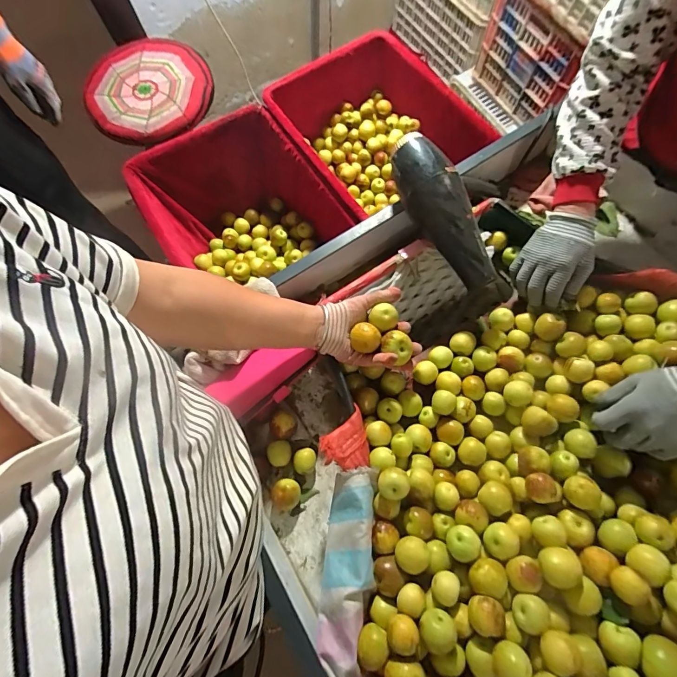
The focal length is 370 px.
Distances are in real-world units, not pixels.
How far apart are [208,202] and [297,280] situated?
51.4cm

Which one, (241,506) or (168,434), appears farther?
(241,506)

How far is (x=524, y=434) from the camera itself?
0.515 m

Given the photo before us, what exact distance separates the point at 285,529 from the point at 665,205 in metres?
0.785

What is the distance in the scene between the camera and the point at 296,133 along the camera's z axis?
2.574ft

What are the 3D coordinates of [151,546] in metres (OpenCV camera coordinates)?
(-0.103, 0.115, 0.205)

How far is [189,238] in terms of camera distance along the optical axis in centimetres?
93.1

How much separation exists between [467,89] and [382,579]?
1379 millimetres

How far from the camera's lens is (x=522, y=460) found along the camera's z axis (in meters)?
0.477

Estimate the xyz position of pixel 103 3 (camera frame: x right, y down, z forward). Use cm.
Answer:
(-64.4, -91.7, 101.7)

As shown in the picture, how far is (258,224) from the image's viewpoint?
0.995m

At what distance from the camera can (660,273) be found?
53.0 cm

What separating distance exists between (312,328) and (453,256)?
23.5 cm

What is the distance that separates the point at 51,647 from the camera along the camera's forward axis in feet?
0.512

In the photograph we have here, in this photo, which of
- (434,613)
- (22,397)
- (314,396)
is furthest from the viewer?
(314,396)

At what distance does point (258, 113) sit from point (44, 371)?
0.798 meters

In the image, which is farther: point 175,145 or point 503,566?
point 175,145

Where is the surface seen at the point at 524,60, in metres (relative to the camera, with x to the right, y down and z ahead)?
(0.507, -0.758, 1.014)

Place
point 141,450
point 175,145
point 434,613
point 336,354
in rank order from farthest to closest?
point 175,145, point 336,354, point 434,613, point 141,450

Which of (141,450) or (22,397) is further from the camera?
(141,450)

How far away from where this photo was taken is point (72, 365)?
215mm

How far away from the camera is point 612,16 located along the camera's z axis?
1.571ft

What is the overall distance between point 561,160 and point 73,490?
2.200 ft
